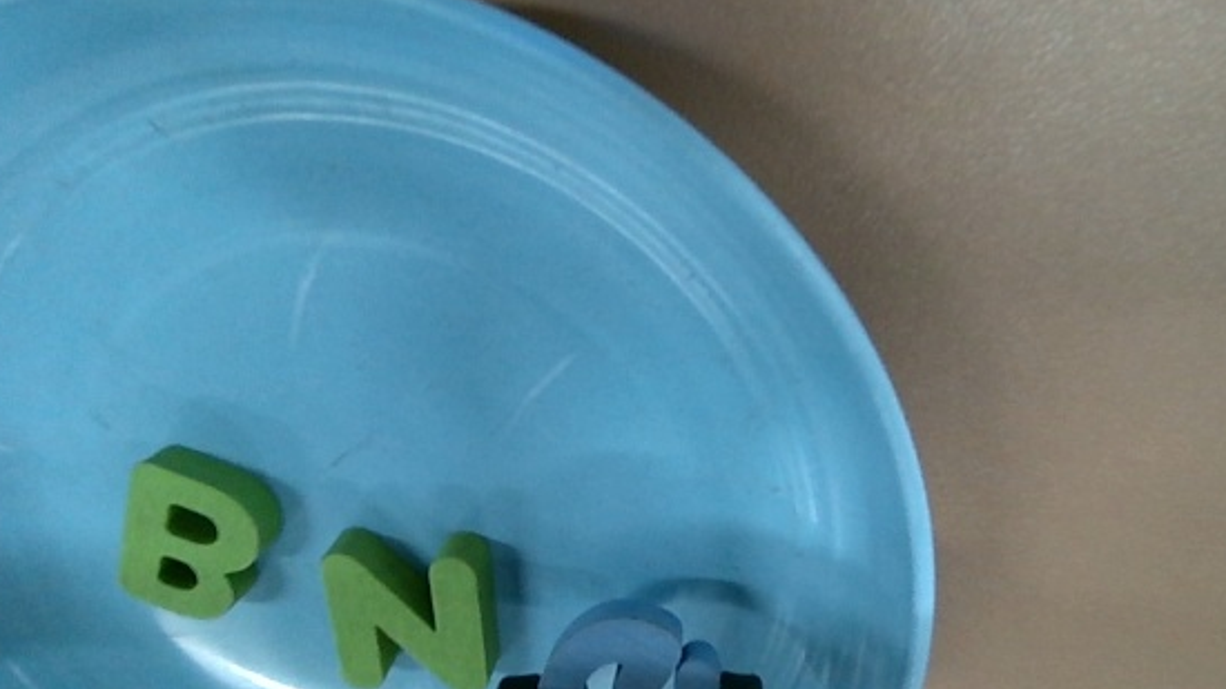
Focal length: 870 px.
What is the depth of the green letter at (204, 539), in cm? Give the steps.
Real span ≈ 2.4 cm
Endpoints: (128, 508), (254, 559)
Span in pixels = sqrt((254 - 128)^2 + (559 - 508)^2) = 136 px
Distance = focal length * real span / span in pixels = 870 * 2.4 / 136 = 15.4 cm
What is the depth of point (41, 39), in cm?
11.5
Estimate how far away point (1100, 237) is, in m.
0.134
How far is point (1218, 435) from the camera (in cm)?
14.5
